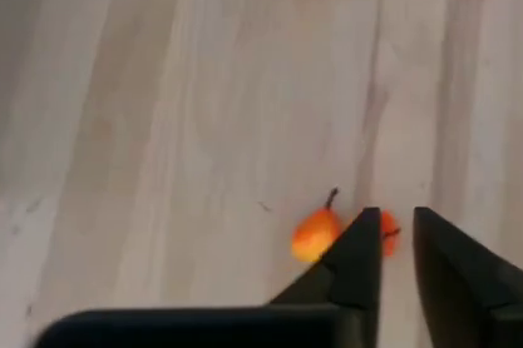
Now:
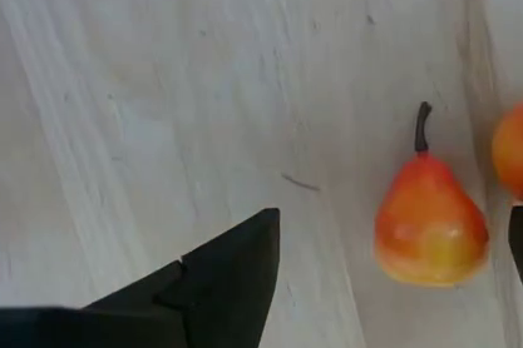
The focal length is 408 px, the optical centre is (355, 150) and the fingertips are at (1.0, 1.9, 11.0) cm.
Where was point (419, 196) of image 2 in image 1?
[318, 221]
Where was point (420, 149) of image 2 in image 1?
[327, 206]
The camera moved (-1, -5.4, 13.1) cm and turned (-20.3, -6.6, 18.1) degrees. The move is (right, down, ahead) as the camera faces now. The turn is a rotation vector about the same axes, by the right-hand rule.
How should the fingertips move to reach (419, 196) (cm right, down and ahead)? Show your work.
Same point in image 1: (318, 221)
Lens distortion: small
Corrected for the turn = (318, 221) rotated by (20.3, 6.6, -18.1) degrees = (366, 78)
Shift in y = 78 - 196 = -118 px
Pixels from centre = 78 - 150 = -72 px
Depth = (focal length * move down - pixels from centre * move ahead) / shift = (408 * (-5.4) - (-72) * 13.1) / (-118) = (-2203.2 - (-943.2)) / (-118) = -1260 / (-118) = 10.7 cm
Right of the camera = (x - centre x) * depth / focal length = (419 - 355) * 10.7 / 408 = 1.7 cm
Down from the camera = (y - centre y) * depth / focal length = (196 - 150) * 10.7 / 408 = 1.2 cm
Offset = (right, down, depth) - fingertips = (1.7, 1.2, 10.7) - (1.0, 1.9, 11.0) = (0.7, -0.7, -0.3) cm
If I closed now, would that point be between the fingertips? yes
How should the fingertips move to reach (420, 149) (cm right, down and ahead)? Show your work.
Same point in image 1: (327, 206)
Lens distortion: small
Corrected for the turn = (327, 206) rotated by (20.3, 6.6, -18.1) degrees = (370, 60)
Shift in y = 60 - 149 = -89 px
Pixels from centre = 60 - 150 = -90 px
Depth = (focal length * move down - pixels from centre * move ahead) / shift = (408 * (-5.4) - (-90) * 13.1) / (-89) = (-2203.2 - (-1179)) / (-89) = -1024.2 / (-89) = 11.5 cm
Right of the camera = (x - centre x) * depth / focal length = (420 - 355) * 11.5 / 408 = 1.8 cm
Down from the camera = (y - centre y) * depth / focal length = (149 - 150) * 11.5 / 408 = 0.0 cm
Offset = (right, down, depth) - fingertips = (1.8, 0.0, 11.5) - (1.0, 1.9, 11.0) = (0.8, -1.9, 0.5) cm
If I closed now, would that point be between the fingertips? maybe
